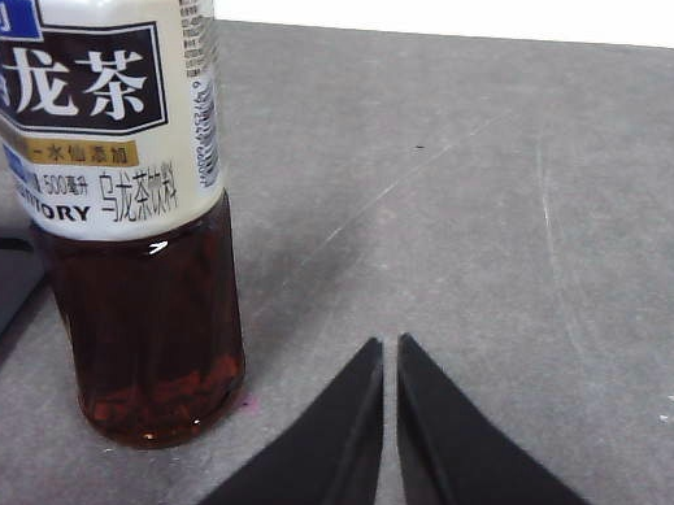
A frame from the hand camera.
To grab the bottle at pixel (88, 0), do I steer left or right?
left
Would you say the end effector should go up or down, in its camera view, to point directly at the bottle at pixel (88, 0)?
up
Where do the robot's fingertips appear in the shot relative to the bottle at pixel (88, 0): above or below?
below
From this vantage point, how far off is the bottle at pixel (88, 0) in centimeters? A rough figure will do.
14
